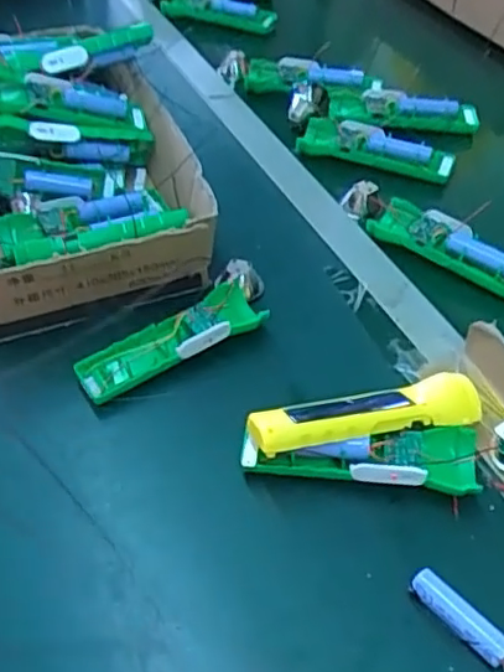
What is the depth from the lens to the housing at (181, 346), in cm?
61.0
